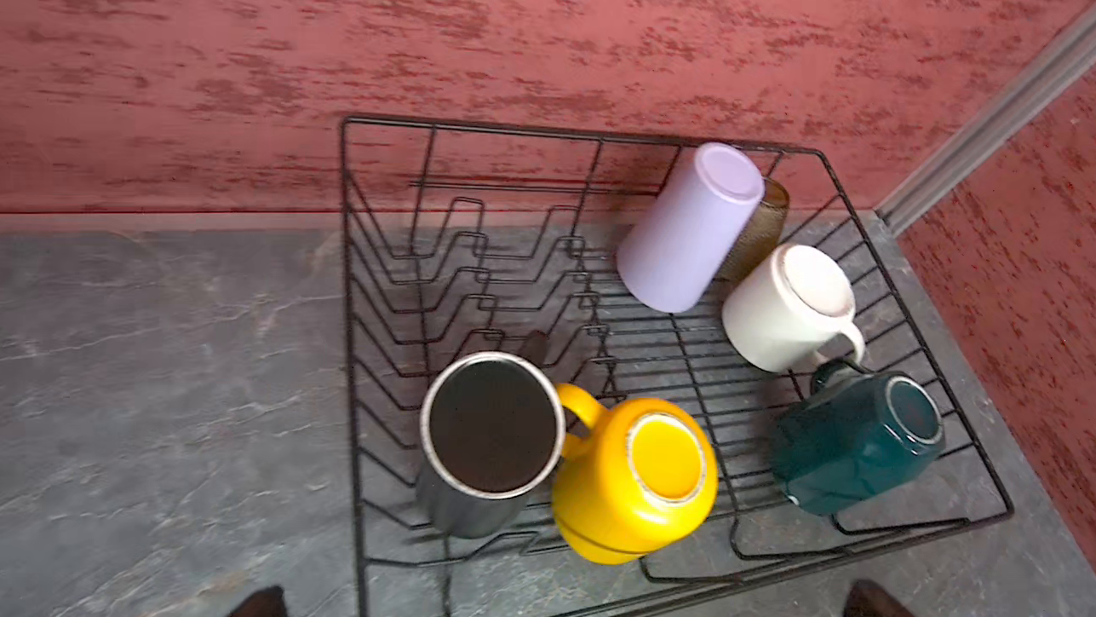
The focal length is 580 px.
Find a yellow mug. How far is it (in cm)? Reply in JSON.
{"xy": [635, 486], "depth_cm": 32.4}
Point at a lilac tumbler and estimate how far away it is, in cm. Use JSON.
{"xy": [675, 247], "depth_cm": 47.4}
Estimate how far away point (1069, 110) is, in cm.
61.7
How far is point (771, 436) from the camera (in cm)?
48.6
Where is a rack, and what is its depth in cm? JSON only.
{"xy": [488, 216], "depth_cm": 55.0}
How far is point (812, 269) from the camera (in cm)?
49.3
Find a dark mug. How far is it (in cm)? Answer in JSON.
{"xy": [863, 435], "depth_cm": 40.2}
